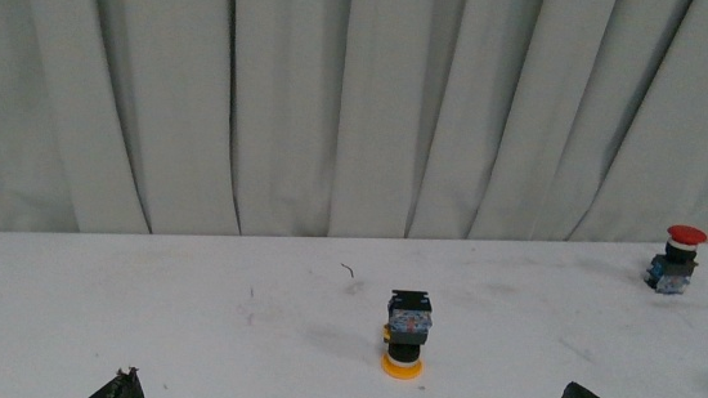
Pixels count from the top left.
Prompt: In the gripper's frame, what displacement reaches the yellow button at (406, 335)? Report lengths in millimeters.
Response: 87 mm to the right, then 205 mm down, then 284 mm forward

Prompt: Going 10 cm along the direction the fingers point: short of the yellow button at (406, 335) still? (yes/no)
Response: yes

